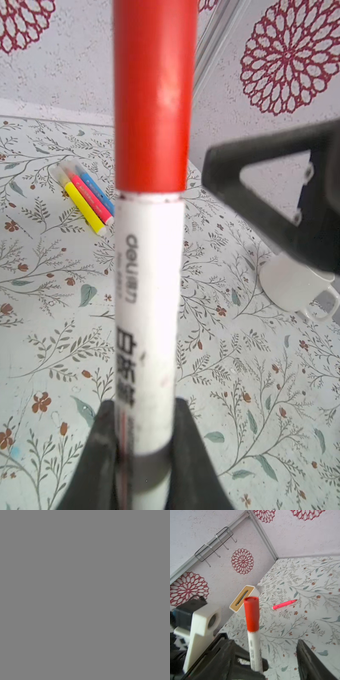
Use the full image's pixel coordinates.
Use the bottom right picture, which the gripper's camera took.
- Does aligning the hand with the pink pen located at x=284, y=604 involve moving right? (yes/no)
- yes
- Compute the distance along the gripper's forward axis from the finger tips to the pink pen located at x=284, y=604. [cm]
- 30.9 cm
